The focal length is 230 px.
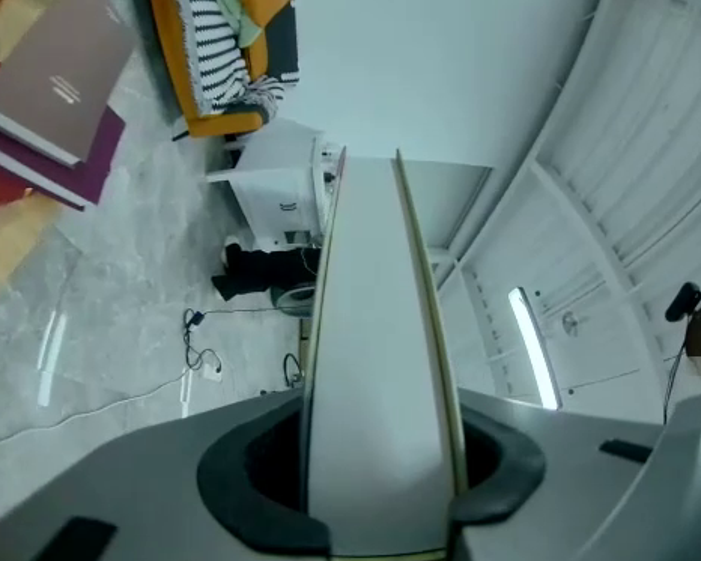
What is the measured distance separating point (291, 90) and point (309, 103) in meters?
0.153

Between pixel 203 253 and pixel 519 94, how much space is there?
261.3cm

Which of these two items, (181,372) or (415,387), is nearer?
(415,387)

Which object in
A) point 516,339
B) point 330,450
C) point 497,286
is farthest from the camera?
point 497,286

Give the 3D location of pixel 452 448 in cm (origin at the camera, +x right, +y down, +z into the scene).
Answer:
(3.5, 6.1, 6.5)

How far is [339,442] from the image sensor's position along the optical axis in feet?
0.238

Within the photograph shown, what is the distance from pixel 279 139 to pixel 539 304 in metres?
2.821

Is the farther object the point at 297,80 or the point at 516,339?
the point at 516,339

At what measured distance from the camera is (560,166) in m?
1.405

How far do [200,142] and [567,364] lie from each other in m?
3.502

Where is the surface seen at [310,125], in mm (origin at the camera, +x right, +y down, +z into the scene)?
(-320, -1167, 1517)

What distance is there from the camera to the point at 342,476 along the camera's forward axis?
65 mm

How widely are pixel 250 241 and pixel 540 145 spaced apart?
281.7 centimetres

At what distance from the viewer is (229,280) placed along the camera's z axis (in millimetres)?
1498

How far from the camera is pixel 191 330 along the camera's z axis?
46.54 inches

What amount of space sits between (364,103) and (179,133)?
1213mm

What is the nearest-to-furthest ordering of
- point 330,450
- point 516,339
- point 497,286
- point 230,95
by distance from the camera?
point 330,450 → point 230,95 → point 516,339 → point 497,286

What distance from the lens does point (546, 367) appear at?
4.608 feet

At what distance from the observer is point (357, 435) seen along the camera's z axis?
7.4cm

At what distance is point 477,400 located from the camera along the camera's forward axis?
82mm

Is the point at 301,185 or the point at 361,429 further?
the point at 301,185

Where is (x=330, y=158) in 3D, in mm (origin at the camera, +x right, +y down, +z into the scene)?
(-176, -984, 1708)

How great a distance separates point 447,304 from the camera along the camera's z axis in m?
3.593
